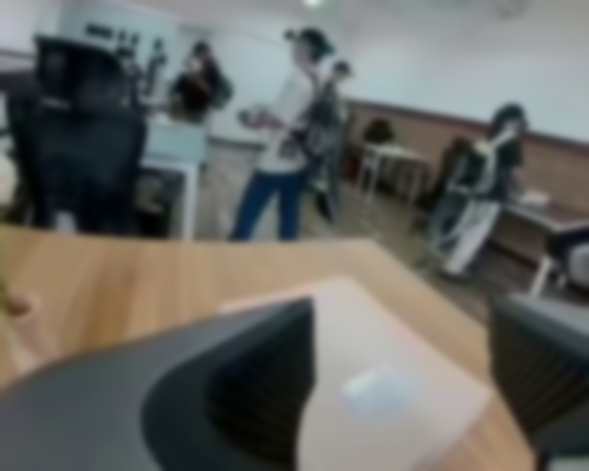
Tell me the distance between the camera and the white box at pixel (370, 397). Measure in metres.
The white box at pixel (370, 397) sits about 0.33 m away.
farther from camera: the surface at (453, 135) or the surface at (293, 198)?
It would be the surface at (453, 135).
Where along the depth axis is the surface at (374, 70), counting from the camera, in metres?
The camera is 4.58 m from the surface at (374, 70).
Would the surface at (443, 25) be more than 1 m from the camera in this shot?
Yep.
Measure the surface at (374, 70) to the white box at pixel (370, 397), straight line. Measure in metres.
The distance is about 5.46 m.
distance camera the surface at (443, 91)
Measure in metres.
The depth is 3.21 m.
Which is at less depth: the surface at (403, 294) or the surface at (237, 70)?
Pretty sure it's the surface at (403, 294).
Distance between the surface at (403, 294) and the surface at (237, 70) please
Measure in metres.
Around 5.76 m, point to point.
